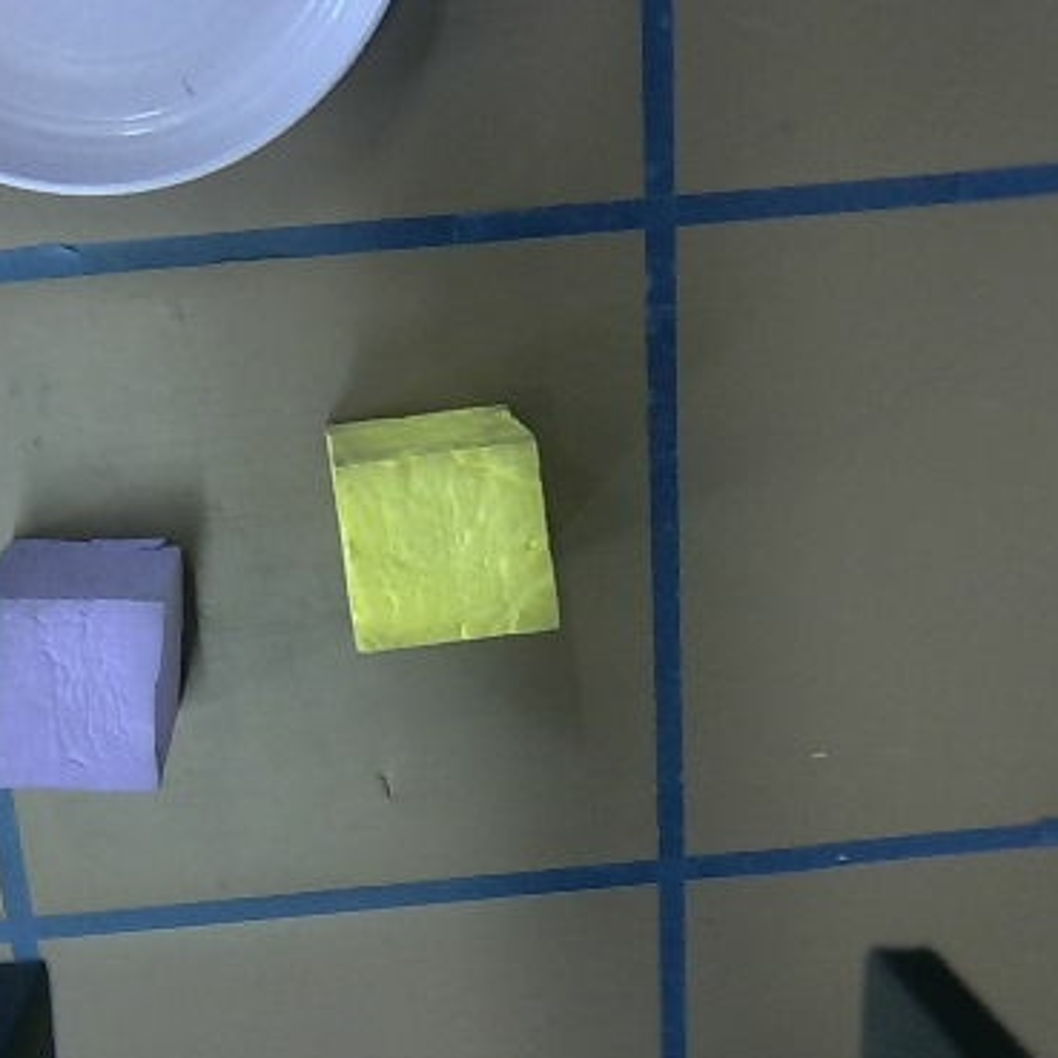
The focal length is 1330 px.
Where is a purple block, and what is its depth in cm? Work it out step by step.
Pixel: (78, 617)
Edges: (75, 786), (81, 543)
Span in the image = √((81 - 75)² + (786 - 543)²) = 243 px
Physical span ≈ 7.8 cm
Depth = focal length × physical span / span in the image = 1330 × 7.8 / 243 = 42.7 cm
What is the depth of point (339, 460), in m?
0.393
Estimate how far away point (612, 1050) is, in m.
0.511
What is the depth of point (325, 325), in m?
0.434
